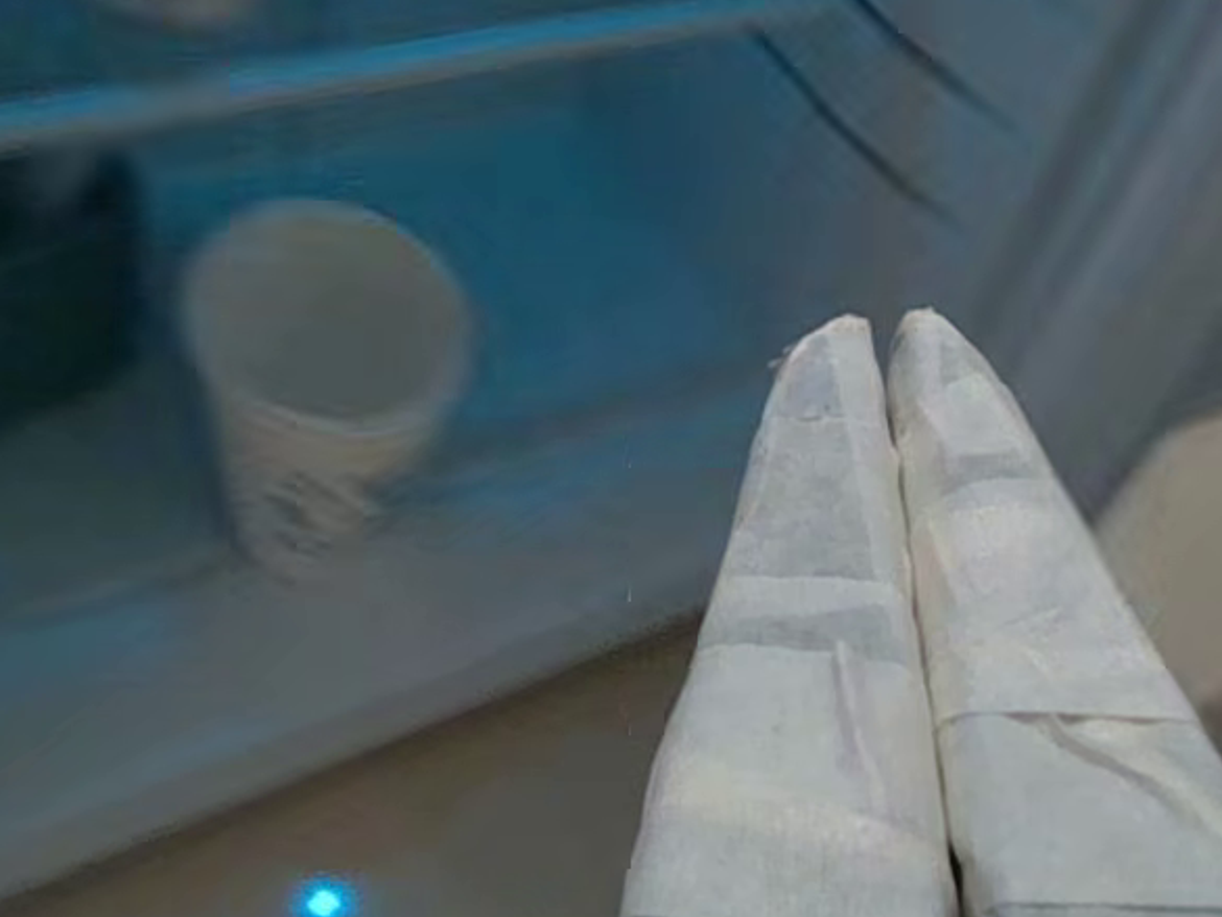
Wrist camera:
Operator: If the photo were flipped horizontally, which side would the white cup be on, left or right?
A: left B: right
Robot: B
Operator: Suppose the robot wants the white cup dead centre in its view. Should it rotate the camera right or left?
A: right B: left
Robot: B
